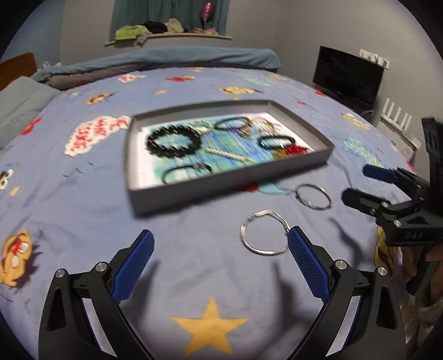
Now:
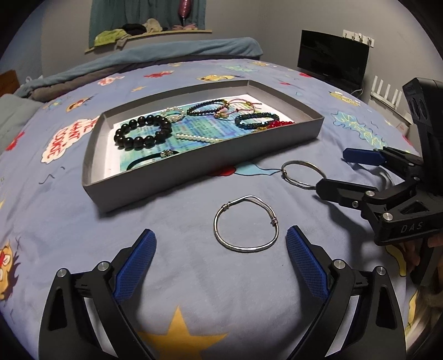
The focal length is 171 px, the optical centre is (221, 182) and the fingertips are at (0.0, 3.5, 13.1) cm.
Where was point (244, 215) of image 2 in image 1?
[265, 226]
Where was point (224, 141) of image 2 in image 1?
[251, 165]
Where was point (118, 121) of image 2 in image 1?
[146, 125]
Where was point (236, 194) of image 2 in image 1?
[258, 208]
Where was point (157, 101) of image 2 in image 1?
[186, 112]
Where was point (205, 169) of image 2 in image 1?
[235, 185]
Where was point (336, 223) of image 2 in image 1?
[338, 239]
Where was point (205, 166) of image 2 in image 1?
[235, 183]
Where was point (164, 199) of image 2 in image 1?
[199, 208]
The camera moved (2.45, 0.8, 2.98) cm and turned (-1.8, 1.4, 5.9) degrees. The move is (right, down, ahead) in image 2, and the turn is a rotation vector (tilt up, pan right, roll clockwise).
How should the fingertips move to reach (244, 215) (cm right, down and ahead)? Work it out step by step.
In image 1: (265, 226)
Lens distortion: too large to triangulate
Depth by eye ≈ 12.8 cm
Right of the camera = (x − centre x) × depth ÷ focal length = (244 − 221) × 12.8 ÷ 171 = 1.7 cm
Down from the camera = (y − centre y) × depth ÷ focal length = (215 − 182) × 12.8 ÷ 171 = 2.5 cm
From the fingertips = (right, down, depth) − fingertips = (1.7, 2.5, 12.8) − (0.0, 3.5, 13.1) = (1.7, -1.0, -0.3) cm
Is that point where the fingertips would close? maybe
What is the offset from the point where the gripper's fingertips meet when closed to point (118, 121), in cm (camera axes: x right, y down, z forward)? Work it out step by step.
In image 1: (146, 125)
Lens distortion: too large to triangulate
Depth by eye ≈ 23.6 cm
Right of the camera ≈ -17.4 cm
Down from the camera ≈ -10.3 cm
From the fingertips = (right, down, depth) − fingertips = (-17.4, -10.3, 23.6) − (0.0, 3.5, 13.1) = (-17.4, -13.8, 10.5) cm
Is that point where the fingertips would close? no
